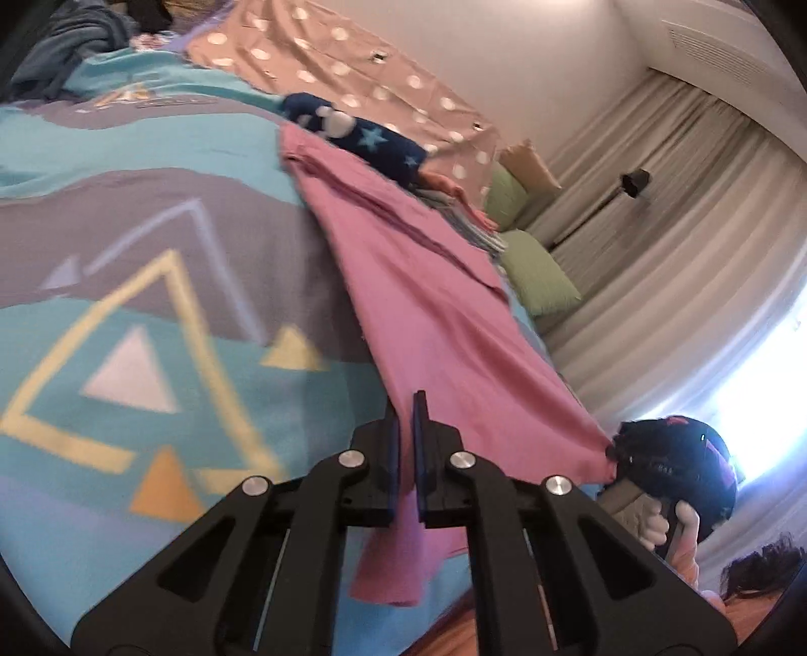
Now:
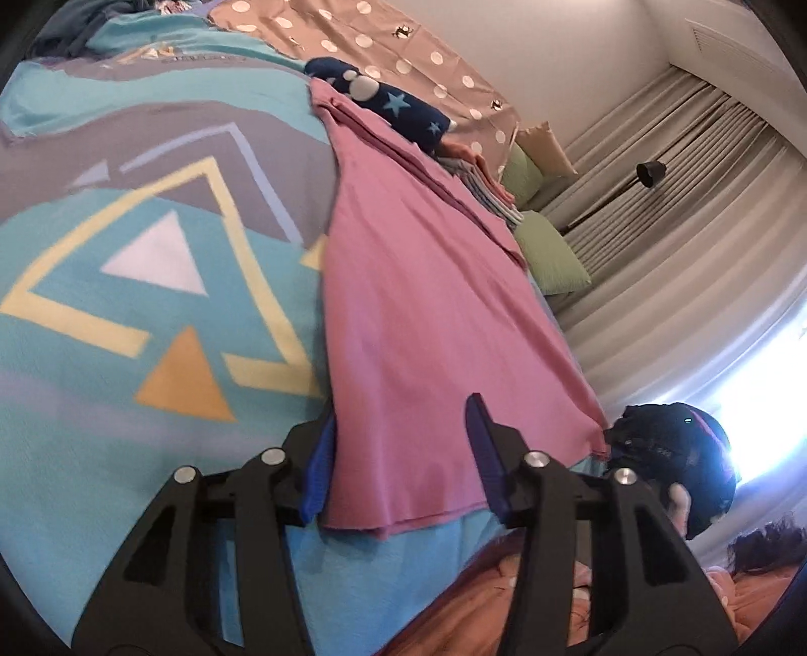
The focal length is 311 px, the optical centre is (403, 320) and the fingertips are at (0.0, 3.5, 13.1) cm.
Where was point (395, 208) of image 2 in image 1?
[365, 272]
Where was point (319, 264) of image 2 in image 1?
[284, 361]
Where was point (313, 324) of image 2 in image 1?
[279, 428]
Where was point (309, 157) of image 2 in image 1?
[275, 228]
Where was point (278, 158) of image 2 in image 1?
[242, 236]
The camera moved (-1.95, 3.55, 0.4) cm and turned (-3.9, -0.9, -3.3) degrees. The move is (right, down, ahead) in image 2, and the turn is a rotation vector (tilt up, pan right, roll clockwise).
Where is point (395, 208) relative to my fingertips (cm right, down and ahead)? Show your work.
Same point in image 1: (365, 272)
Lens distortion: too large to triangulate
Estimated depth ≈ 24.9 cm
Right of the camera ≈ -0.7 cm
Down from the camera ≈ -9.4 cm
From the fingertips = (right, down, depth) − fingertips = (-0.7, -9.4, 24.9) − (0.0, 3.5, 13.1) = (-0.7, -12.9, 11.8) cm
Between the fingers? no
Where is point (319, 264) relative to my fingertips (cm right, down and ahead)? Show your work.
Same point in image 1: (284, 361)
Lens distortion: small
Without the rotation = (284, 361) rotated by (3.9, 0.9, 3.3) degrees = (289, 333)
Disparity in y = 333 − 264 = 69 px
Pixels from centre = 333 − 320 = 13 px
Depth = (focal length × move down − pixels from centre × move ahead) ÷ disparity = (311 × 3.55 − 13 × 0.4) ÷ 69 = (1104.05 − 5.2) ÷ 69 = 1098.85 ÷ 69 = 15.9 cm
Right of the camera ≈ -4.5 cm
Down from the camera ≈ -2.9 cm
From the fingertips = (right, down, depth) − fingertips = (-4.5, -2.9, 15.9) − (0.0, 3.5, 13.1) = (-4.5, -6.4, 2.8) cm
Between the fingers? no
